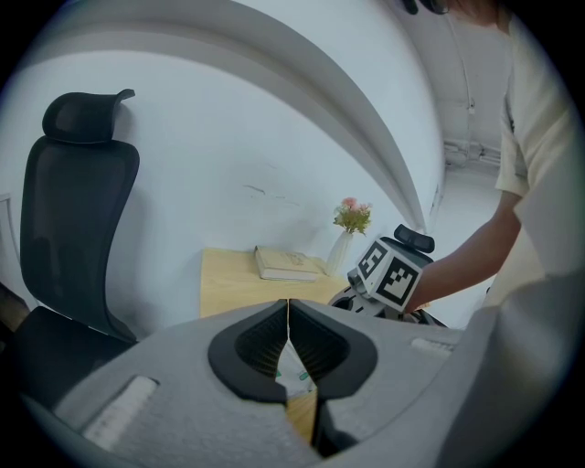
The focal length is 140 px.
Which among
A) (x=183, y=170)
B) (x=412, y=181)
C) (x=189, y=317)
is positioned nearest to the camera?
(x=183, y=170)

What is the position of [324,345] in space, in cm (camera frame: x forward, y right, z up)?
(6.1, 1.7, -6.2)

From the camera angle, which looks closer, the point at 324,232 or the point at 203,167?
the point at 203,167

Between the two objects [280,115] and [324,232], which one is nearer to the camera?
[280,115]

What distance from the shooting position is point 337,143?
0.585 metres

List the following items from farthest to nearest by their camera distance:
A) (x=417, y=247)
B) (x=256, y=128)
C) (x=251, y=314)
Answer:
(x=417, y=247) → (x=256, y=128) → (x=251, y=314)

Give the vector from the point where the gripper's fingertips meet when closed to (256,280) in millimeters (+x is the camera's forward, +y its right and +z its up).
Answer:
(296, -118, -98)

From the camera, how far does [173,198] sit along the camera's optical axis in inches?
13.85

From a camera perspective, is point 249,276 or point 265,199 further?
point 265,199

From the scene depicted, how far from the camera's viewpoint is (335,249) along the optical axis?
59.8 cm

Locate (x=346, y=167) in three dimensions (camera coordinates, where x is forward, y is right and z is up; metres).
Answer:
(0.664, 0.291, 0.338)

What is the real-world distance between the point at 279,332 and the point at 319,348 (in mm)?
32

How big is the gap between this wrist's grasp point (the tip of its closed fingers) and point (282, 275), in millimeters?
353

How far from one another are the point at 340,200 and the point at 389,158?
1.622 feet

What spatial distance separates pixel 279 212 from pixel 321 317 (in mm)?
512

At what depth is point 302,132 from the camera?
48.1cm

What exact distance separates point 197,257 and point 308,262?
1.412ft

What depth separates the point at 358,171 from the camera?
2.364ft

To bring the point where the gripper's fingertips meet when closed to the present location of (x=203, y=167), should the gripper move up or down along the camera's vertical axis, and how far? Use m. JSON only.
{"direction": "up", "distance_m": 0.255}

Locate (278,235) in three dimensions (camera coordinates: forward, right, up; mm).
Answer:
(597, -60, -17)

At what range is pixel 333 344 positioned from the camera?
0.056 metres

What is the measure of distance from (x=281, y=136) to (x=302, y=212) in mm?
326

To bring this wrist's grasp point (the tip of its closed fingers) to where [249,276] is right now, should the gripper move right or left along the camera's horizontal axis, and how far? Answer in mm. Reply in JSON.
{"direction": "left", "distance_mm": 139}

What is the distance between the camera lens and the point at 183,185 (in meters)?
0.355

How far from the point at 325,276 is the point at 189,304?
2.036 feet

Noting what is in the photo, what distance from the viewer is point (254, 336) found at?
0.061 metres

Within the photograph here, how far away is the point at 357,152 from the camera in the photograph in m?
0.667
